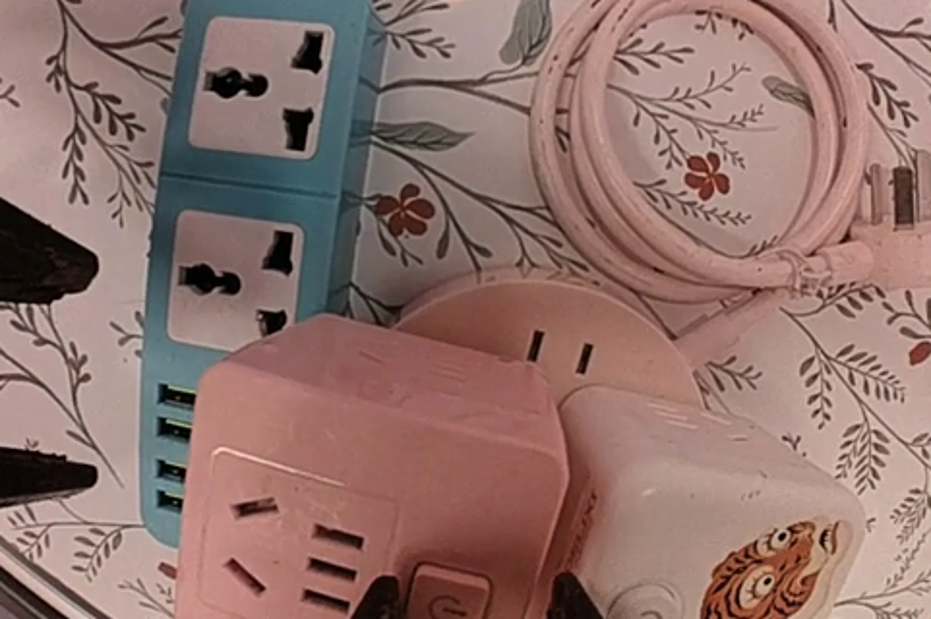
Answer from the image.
Which sideways direction, right or left, would not bring the gripper nearer to the blue power strip as the camera sees it? Return JSON.
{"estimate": "right"}
If the wrist turned the camera away from the loose plug, would it be turning left or right? Return JSON.
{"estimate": "left"}
From the camera's perspective, if the gripper moves sideways to knock the blue power strip aside, is the gripper side farthest from the blue power strip its right or left? Return JSON.
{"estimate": "right"}
If the gripper moved sideways into the loose plug, which side of the gripper, right or left, would lead into the contact, as the camera sees it? Return JSON.
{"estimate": "right"}
If the blue power strip gets picked up only if it is not farther from the camera than the pink cube socket, does the blue power strip get picked up? Return JSON.
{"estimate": "no"}
Moving at the same steady speed straight from the camera, which could the gripper reach last, the blue power strip or the pink cube socket? Return JSON.
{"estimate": "the blue power strip"}
